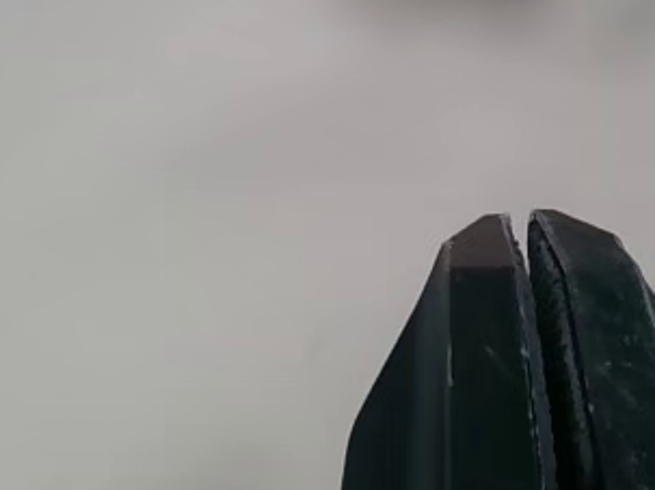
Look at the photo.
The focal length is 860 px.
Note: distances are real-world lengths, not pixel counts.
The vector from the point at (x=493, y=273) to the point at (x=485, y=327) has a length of 8 millimetres.
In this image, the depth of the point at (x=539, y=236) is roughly 81 millimetres.
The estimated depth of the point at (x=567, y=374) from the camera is 66 millimetres.
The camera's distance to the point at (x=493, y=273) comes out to 76 millimetres.
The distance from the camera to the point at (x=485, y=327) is 70 millimetres.
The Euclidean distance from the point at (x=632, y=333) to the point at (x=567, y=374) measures 7 millimetres.
